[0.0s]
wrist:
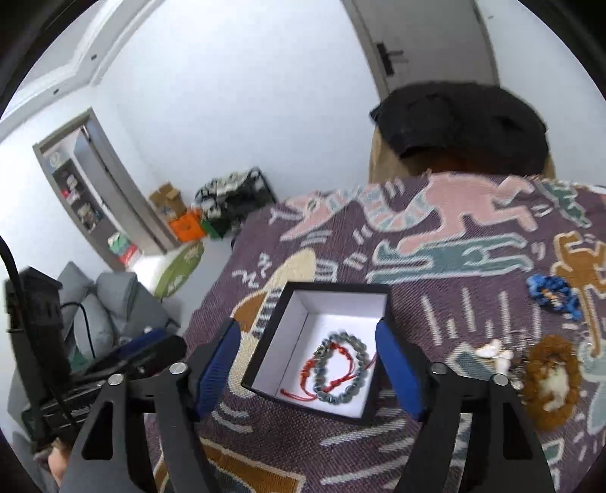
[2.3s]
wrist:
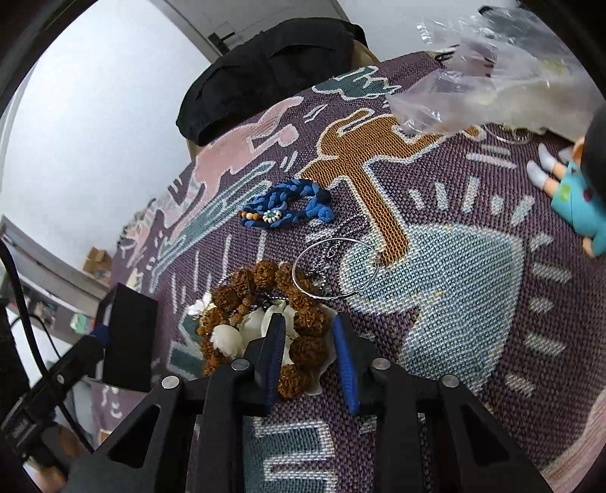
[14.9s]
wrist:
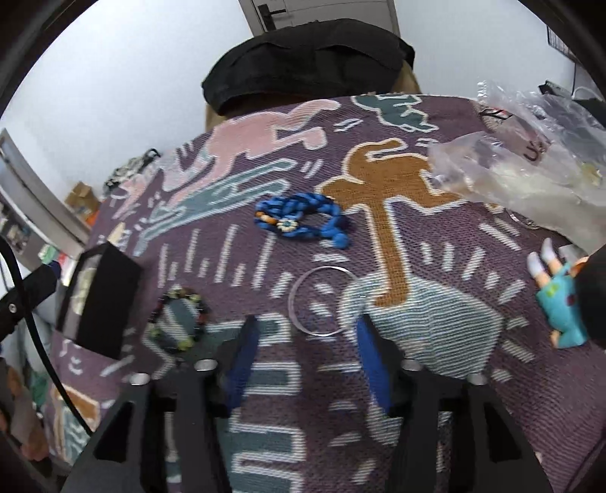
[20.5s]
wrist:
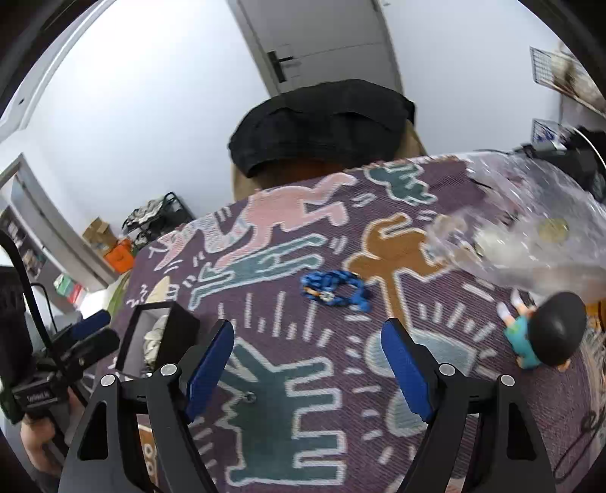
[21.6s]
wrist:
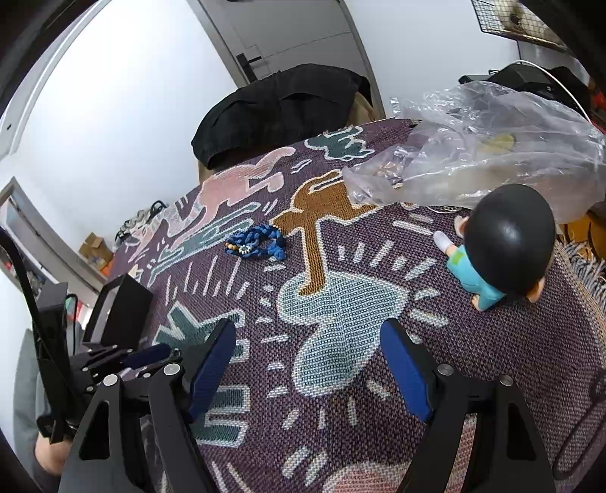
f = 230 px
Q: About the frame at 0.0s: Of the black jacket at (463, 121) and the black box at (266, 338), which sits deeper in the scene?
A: The black jacket, by depth.
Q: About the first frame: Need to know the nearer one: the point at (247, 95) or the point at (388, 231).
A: It's the point at (388, 231).
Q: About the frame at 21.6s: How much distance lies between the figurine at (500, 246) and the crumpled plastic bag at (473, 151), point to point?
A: My estimate is 3.5 inches.
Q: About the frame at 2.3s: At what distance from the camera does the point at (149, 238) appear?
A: I'd estimate 14.9 inches.
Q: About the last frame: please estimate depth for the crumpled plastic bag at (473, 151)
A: 5.1 inches.
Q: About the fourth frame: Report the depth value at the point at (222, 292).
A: Approximately 13.2 inches.
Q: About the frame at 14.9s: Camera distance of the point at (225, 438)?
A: Close to 4.6 inches.
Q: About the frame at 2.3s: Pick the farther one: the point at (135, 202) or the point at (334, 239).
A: the point at (135, 202)
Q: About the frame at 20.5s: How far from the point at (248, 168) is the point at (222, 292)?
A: Approximately 13.3 inches.
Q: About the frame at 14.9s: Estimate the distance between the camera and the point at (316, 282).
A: Depth: 6.5 inches.
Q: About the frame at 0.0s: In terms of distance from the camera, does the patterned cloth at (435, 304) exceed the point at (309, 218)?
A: No
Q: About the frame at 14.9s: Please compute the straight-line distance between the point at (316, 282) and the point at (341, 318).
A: About 1.3 inches.
